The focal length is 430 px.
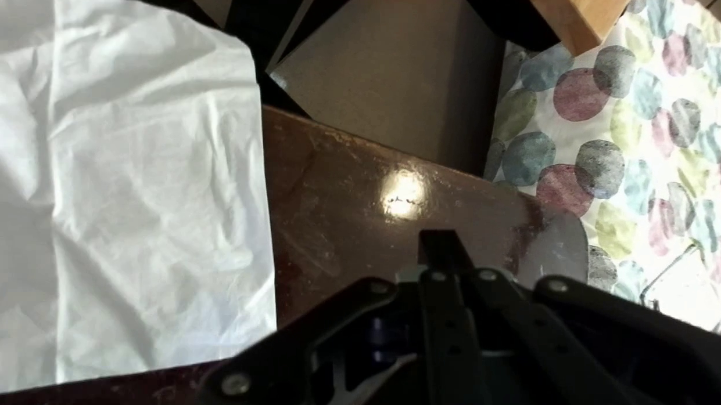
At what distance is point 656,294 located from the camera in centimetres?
99.9

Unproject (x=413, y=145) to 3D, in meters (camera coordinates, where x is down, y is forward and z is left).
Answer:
(-0.166, 1.247, -0.157)

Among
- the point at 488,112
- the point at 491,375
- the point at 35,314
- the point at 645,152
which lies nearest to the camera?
the point at 491,375

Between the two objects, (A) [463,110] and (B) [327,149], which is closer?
(B) [327,149]

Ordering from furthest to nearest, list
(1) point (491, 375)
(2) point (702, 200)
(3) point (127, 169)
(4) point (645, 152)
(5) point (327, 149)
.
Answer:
(2) point (702, 200) → (4) point (645, 152) → (5) point (327, 149) → (3) point (127, 169) → (1) point (491, 375)

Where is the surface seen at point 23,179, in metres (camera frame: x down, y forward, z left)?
(-0.010, 0.188, 0.148)

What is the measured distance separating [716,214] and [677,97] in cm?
34.1

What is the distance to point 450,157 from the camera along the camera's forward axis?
4.249 feet

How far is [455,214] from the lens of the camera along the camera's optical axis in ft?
0.994

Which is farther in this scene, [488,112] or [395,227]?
[488,112]

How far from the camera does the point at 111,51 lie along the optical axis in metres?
0.221

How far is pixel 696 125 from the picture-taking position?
1.180 m

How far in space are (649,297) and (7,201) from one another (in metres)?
1.172

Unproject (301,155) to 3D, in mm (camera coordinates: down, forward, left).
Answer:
(-29, 260, 36)

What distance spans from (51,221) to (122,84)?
2.99 inches

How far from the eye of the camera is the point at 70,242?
0.194 meters

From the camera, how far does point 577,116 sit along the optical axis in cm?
102.8

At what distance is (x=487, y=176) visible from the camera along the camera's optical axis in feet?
3.644

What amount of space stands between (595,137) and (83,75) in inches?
41.82

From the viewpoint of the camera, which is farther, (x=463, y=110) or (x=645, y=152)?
(x=463, y=110)

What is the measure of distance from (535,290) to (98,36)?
0.234 m

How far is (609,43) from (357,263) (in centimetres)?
110.6

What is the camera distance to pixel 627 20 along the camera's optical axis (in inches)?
43.25
